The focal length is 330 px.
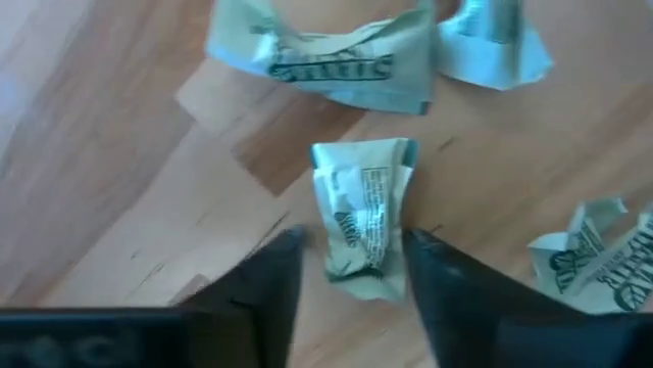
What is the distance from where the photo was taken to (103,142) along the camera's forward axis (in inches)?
4.13

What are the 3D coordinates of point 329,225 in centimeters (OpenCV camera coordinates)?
(0.0, 1.1, 9.7)

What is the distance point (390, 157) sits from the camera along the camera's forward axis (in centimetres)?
9.1

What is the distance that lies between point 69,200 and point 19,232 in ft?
0.080

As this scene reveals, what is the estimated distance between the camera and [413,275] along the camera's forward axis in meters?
0.102

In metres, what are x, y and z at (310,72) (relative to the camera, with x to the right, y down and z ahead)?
(-0.005, -0.030, 0.087)

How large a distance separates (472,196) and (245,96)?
77 mm

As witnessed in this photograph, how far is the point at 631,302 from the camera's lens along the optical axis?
95 mm

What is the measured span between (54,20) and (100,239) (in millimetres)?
69

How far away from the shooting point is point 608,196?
0.101m

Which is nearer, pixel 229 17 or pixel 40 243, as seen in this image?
pixel 229 17

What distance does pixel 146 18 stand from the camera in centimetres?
9.4

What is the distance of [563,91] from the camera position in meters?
0.094

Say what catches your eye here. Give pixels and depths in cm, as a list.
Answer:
- Stevia packet (362, 219): 9.4 cm

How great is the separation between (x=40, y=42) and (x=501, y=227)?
152 millimetres

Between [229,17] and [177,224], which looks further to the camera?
[177,224]

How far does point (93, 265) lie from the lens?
11.8 centimetres
